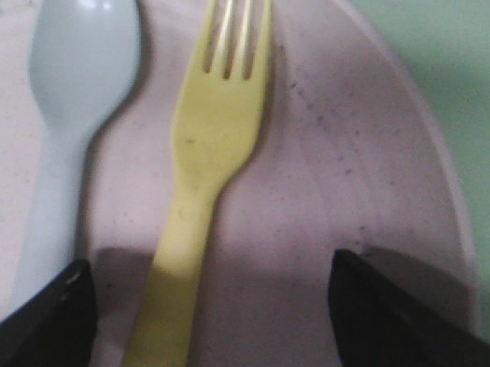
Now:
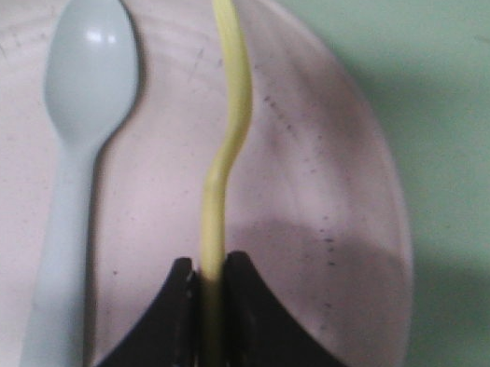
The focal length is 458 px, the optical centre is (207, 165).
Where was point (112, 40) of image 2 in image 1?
[111, 10]
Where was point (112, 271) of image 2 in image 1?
[105, 283]
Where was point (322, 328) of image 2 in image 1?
hidden
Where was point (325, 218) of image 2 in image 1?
[362, 228]
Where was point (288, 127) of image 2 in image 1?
[319, 118]
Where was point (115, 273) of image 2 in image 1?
[109, 286]
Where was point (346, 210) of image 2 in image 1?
[387, 219]
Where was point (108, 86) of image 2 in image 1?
[106, 63]
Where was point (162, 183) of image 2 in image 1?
[167, 181]
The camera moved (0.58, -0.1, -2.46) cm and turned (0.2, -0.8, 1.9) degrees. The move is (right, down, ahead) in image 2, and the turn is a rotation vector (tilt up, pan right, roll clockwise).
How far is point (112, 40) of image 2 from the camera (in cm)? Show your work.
Same point in image 1: (111, 10)
Lens distortion: small
With the camera's turn undone = (111, 10) rotated by (-0.2, 0.8, -1.9) degrees = (113, 15)
Disparity in y = 15 - 40 = -25 px
Pixels from centre = 15 - 165 = -150 px
Depth = (focal length × move down - pixels from centre × move ahead) / disparity = (458 × (-0.1) - (-150) × (-2.46)) / (-25) = (-45.8 - 369) / (-25) = -414.8 / (-25) = 16.6 cm
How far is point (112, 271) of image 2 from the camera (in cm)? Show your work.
Same point in image 1: (105, 283)
Lens distortion: small
With the camera's turn undone = (105, 283) rotated by (-0.2, 0.8, -1.9) degrees = (116, 288)
Disparity in y = 288 - 271 = 17 px
Pixels from centre = 288 - 165 = 123 px
Depth = (focal length × move down - pixels from centre × move ahead) / disparity = (458 × (-0.1) - 123 × (-2.46)) / 17 = (-45.8 - (-302.58)) / 17 = 256.78 / 17 = 15.1 cm
